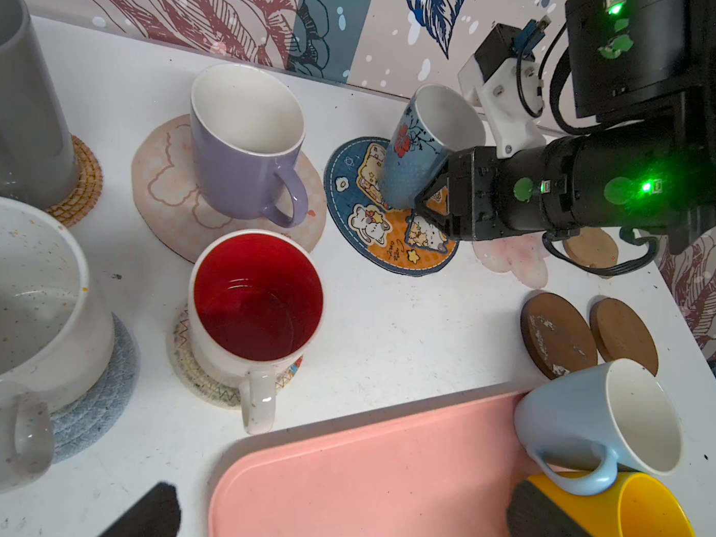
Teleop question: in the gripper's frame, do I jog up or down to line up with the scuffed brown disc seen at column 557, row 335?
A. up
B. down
B. down
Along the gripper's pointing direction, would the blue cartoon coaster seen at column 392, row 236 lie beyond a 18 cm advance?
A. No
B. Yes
B. Yes
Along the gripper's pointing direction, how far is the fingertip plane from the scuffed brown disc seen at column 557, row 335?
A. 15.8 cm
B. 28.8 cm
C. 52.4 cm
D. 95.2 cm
B. 28.8 cm
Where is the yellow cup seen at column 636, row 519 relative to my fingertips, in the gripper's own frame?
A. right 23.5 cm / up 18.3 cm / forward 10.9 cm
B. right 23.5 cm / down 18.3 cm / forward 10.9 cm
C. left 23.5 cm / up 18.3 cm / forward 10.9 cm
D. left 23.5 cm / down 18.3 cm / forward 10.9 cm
B. right 23.5 cm / down 18.3 cm / forward 10.9 cm
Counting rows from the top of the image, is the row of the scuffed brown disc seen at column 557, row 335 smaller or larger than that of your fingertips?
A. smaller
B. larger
A. smaller
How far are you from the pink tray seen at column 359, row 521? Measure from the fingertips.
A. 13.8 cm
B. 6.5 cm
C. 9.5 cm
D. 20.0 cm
D. 20.0 cm
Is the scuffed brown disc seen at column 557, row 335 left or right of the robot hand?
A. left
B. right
B. right
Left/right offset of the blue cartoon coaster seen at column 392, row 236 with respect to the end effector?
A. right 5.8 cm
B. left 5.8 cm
A. right 5.8 cm
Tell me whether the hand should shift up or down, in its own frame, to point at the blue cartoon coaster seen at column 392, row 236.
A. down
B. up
A. down
